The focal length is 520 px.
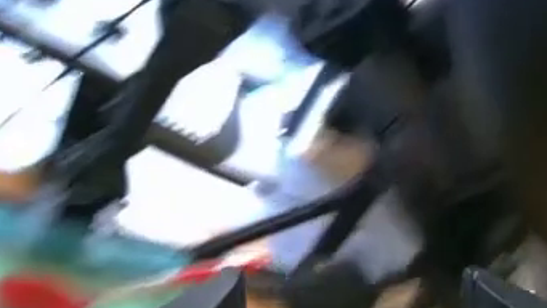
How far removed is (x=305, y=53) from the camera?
310 mm

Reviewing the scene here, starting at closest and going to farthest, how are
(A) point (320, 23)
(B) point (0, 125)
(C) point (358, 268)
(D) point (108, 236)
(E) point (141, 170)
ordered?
(C) point (358, 268)
(A) point (320, 23)
(D) point (108, 236)
(B) point (0, 125)
(E) point (141, 170)

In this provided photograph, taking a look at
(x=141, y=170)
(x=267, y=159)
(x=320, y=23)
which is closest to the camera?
(x=320, y=23)

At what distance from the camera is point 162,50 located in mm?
540

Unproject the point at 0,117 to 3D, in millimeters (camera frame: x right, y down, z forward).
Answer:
(-463, -59, 917)

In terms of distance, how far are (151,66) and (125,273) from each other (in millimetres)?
309

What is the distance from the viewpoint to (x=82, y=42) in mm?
980

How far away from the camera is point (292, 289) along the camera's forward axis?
0.197m

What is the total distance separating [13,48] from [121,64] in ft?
0.578

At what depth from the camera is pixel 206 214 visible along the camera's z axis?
99.4 cm

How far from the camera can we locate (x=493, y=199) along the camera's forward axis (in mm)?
203

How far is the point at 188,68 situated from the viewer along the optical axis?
554mm

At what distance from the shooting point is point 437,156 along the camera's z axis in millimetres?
220

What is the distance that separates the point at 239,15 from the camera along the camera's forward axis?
509 millimetres

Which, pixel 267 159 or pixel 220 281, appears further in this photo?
pixel 267 159

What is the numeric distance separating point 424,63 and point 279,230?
536mm

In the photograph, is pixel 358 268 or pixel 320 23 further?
pixel 320 23

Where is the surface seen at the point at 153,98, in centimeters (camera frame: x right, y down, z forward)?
(-13.0, -5.9, 58.2)

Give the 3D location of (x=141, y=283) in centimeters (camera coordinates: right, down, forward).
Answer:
(-18.3, 18.1, 72.4)

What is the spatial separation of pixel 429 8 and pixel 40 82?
2.803 ft

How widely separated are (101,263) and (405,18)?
1.869ft

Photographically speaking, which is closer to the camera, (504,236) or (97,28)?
(504,236)

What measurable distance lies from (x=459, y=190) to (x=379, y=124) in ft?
0.214
